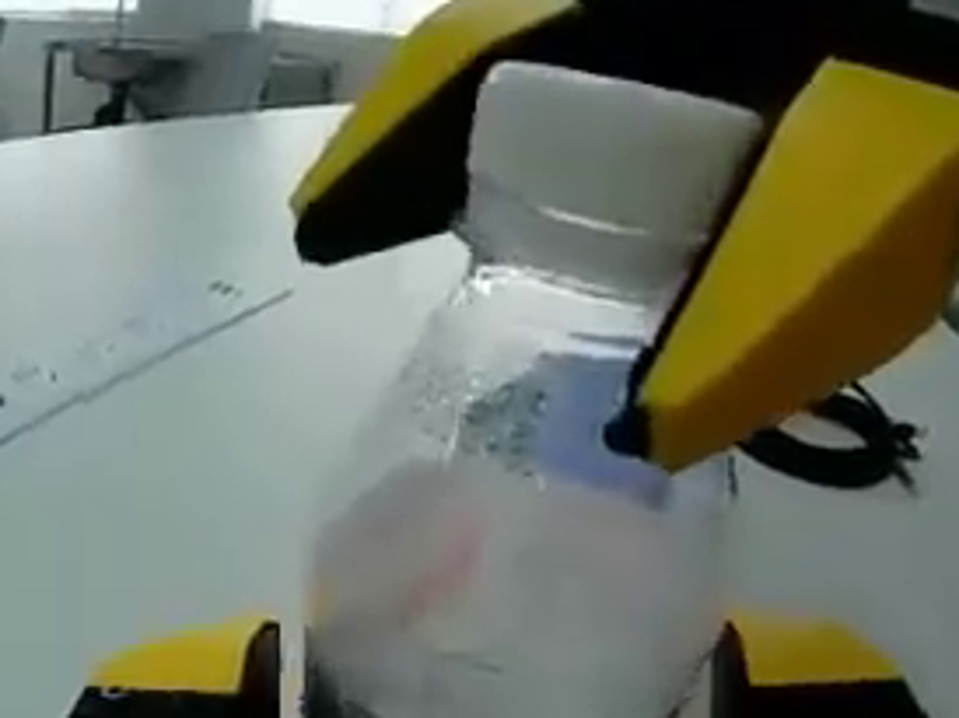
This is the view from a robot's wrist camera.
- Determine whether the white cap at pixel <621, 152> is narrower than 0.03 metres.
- Yes
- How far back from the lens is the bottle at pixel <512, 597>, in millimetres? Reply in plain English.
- From the lens, the bottle at pixel <512, 597> is about 71 millimetres away.
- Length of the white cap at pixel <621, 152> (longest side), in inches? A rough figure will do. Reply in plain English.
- The span of the white cap at pixel <621, 152> along its longest direction is 1 inch.
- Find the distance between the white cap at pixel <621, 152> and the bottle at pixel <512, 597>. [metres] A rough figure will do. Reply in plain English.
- The estimated distance from the bottle at pixel <512, 597> to the white cap at pixel <621, 152> is 0.05 metres.
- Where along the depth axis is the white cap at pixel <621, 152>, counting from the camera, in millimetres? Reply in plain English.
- The distance between the lens and the white cap at pixel <621, 152> is 68 millimetres.
